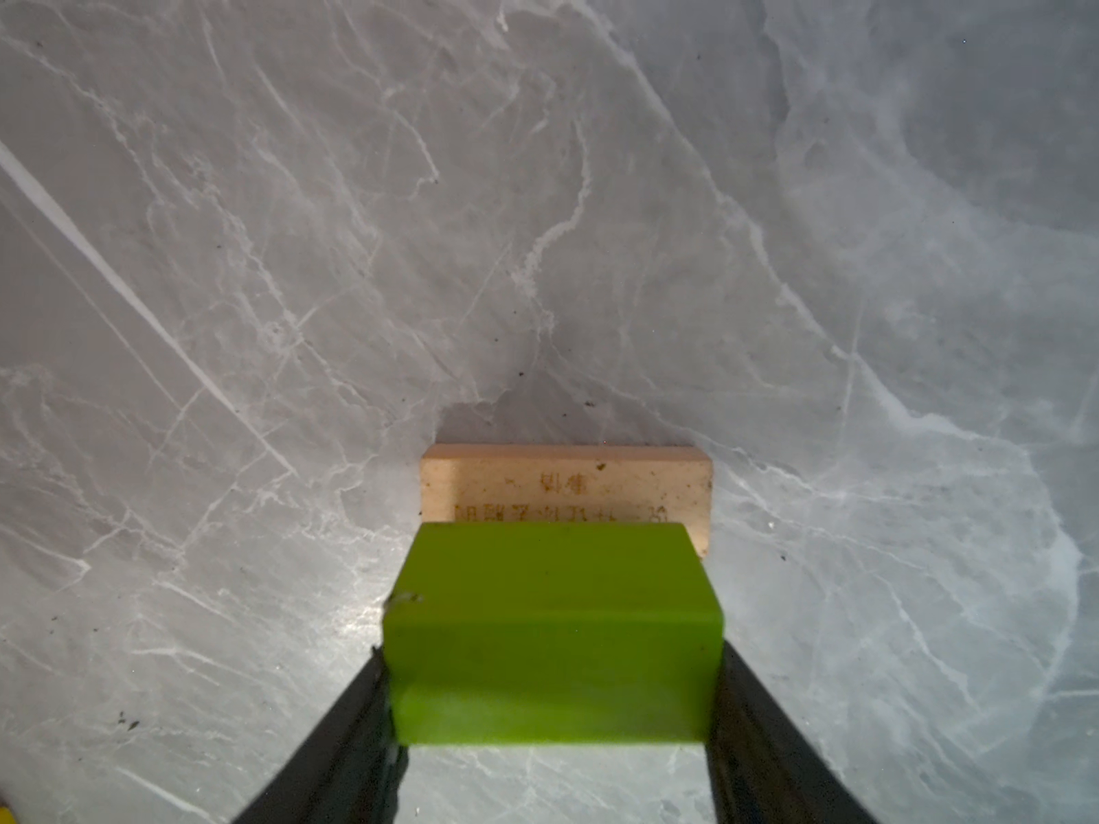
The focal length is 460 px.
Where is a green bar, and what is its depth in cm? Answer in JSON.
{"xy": [554, 627], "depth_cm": 8.1}
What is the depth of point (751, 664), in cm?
14.4
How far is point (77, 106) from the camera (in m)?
0.12
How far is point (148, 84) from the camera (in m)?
0.12
